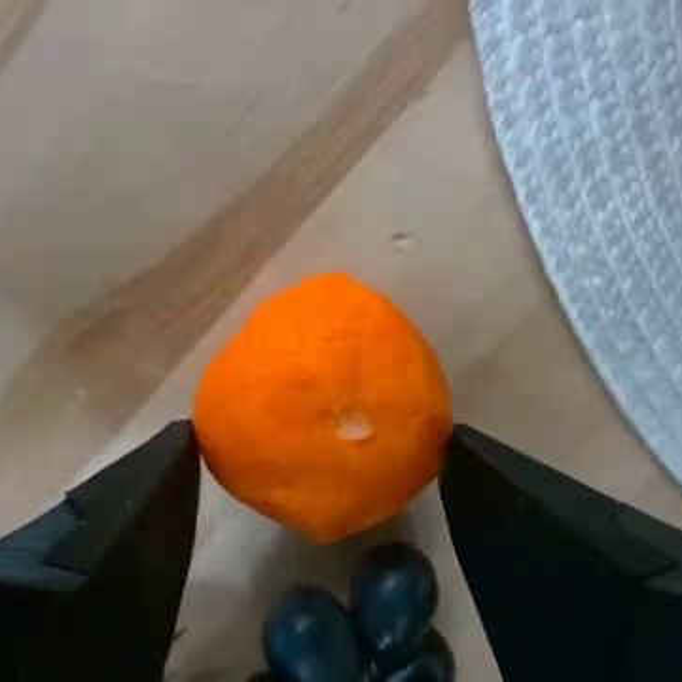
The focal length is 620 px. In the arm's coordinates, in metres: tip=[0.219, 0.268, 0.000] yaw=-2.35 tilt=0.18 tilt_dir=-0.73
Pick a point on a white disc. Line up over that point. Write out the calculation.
White disc: pixel (667, 285)
Going straight down, the gripper lands at: (332, 453)
Error right in the picture ≈ 0.063 m
Error up in the picture ≈ 0.029 m
Picture right, in the arm's axes = (cos(yaw), sin(yaw)) = (cos(-2.35), sin(-2.35)) = (-0.703, -0.711)
Picture up, in the arm's axes = (-sin(yaw), cos(yaw)) = (0.711, -0.703)
Move = error right · picture right + error up · picture up = 0.063 · (-0.703, -0.711) + 0.029 · (0.711, -0.703) = (-0.024, -0.065) m
New position = tip + move = (0.219, 0.268) + (-0.024, -0.065) = (0.195, 0.203) m
Distance to move = √((-0.024)² + (-0.065)²) = 0.069 m
Lined up to begin with (within 0.02 m)? 0.069 ≥ 0.02, so no
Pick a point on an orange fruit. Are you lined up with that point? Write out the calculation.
Orange fruit: pixel (324, 402)
Going straight down, the gripper lands at: (332, 453)
Error right in the picture ≈ -0.002 m
Error up in the picture ≈ 0.012 m
Picture right, in the arm's axes = (cos(yaw), sin(yaw)) = (cos(-2.35), sin(-2.35)) = (-0.703, -0.711)
Picture up, in the arm's axes = (-sin(yaw), cos(yaw)) = (0.711, -0.703)
Move = error right · picture right + error up · picture up = -0.002 · (-0.703, -0.711) + 0.012 · (0.711, -0.703) = (0.010, -0.007) m
New position = tip + move = (0.219, 0.268) + (0.010, -0.007) = (0.229, 0.261) m
Distance to move = √(0.010² + (-0.007)²) = 0.012 m
Lined up (within 0.02 m)? 0.012 < 0.02, so yes
